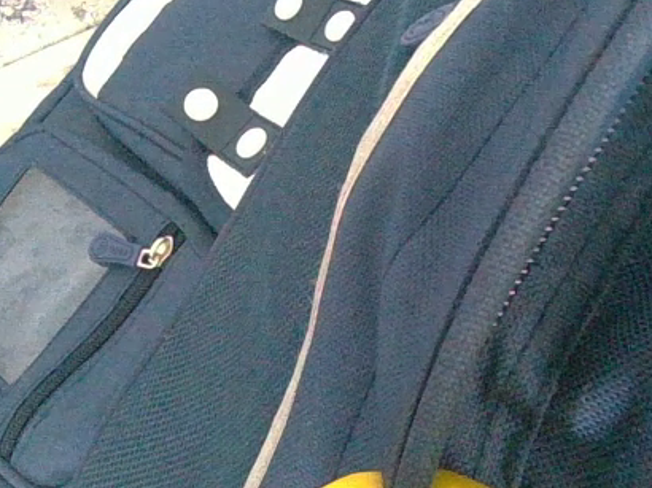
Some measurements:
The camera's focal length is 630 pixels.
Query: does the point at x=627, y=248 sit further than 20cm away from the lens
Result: no
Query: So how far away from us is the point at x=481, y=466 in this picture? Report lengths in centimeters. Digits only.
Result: 8.7
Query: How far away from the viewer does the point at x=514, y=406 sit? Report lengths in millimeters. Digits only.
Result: 88
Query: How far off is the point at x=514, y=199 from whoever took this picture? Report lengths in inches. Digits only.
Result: 2.8
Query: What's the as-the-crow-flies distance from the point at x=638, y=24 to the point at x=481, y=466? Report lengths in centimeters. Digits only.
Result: 6.2
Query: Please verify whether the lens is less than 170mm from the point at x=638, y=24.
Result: yes
